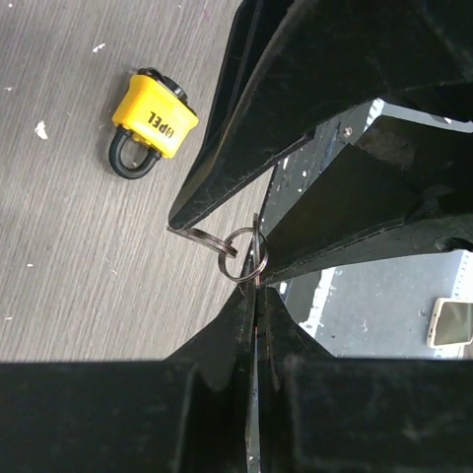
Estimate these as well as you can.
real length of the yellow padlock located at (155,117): 7.0 cm
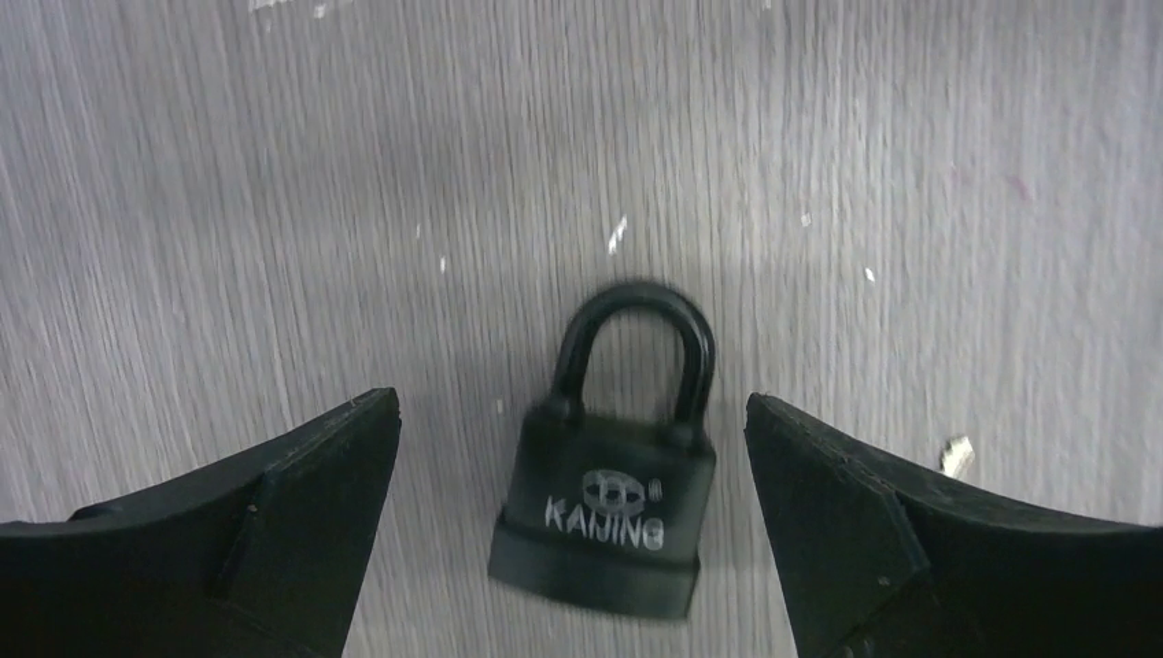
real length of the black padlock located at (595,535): 8.8 cm
